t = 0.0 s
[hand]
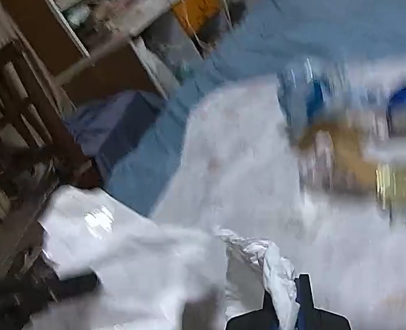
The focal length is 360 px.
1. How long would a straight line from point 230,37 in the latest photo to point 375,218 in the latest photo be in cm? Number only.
96.1
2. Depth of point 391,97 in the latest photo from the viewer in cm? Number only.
42.1
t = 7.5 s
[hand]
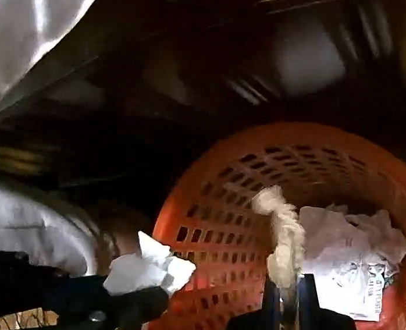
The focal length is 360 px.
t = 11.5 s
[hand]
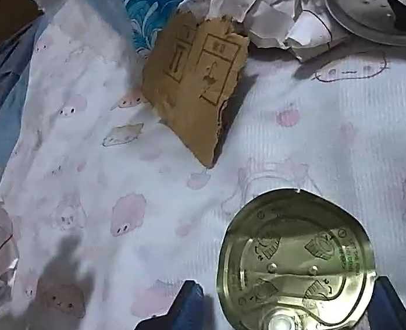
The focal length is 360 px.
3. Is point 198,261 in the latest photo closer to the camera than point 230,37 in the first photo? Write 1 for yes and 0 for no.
1
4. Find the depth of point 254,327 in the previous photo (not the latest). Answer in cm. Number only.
9.1
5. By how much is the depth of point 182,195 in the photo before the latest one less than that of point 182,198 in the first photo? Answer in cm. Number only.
26.1
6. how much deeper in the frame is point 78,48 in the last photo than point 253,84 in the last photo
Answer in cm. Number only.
20.1
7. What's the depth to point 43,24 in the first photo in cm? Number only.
138.7
